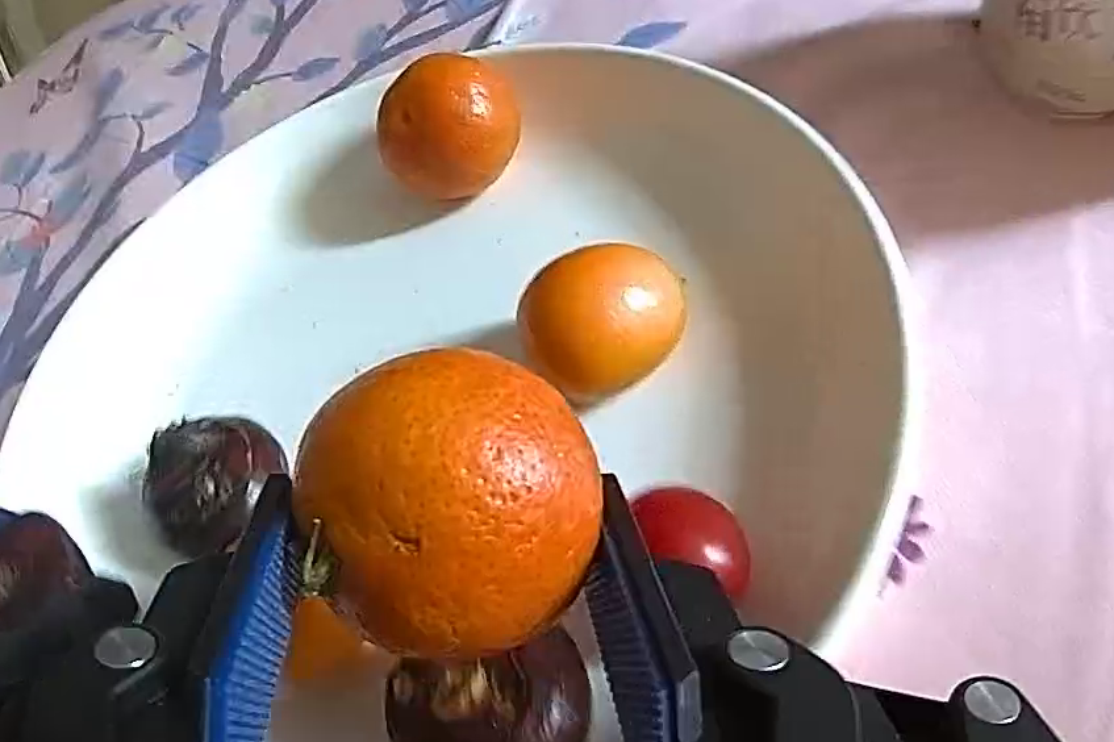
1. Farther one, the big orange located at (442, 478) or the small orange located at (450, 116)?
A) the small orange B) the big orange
A) the small orange
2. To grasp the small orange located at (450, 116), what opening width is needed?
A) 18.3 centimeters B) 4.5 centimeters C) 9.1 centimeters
B) 4.5 centimeters
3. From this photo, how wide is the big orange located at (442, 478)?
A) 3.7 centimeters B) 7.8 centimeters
A) 3.7 centimeters
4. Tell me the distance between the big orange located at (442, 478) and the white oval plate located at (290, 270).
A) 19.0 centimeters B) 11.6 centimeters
A) 19.0 centimeters
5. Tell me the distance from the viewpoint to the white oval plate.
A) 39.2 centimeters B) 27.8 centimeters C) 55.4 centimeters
B) 27.8 centimeters
